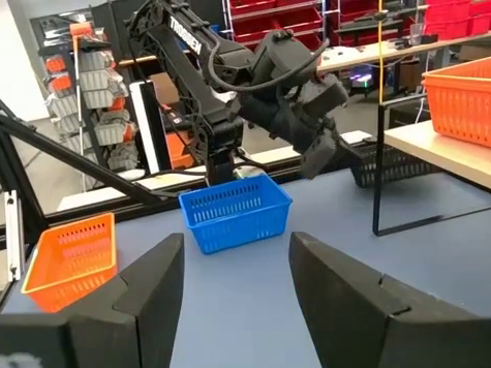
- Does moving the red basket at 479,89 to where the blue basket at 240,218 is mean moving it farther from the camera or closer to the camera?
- Farther
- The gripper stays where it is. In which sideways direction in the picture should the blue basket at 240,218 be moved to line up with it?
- Left
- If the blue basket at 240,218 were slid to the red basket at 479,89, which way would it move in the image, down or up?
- Up
